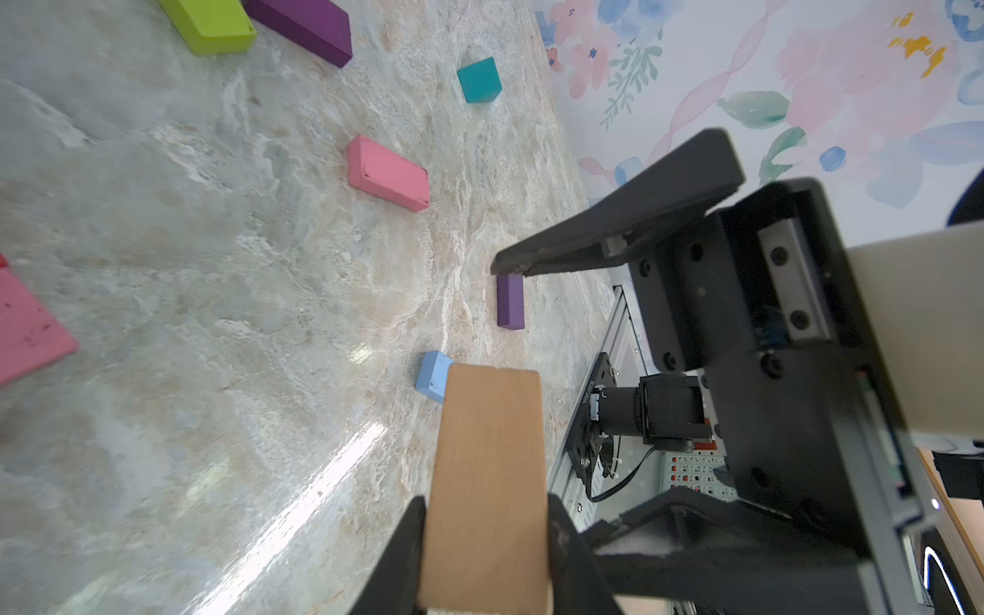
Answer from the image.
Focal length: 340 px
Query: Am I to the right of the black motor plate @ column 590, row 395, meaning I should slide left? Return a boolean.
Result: false
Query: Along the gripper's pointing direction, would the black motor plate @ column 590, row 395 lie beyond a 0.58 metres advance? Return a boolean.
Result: false
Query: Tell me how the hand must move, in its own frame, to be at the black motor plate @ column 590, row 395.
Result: right: 0.151 metres, then down: 0.231 metres, then forward: 0.324 metres
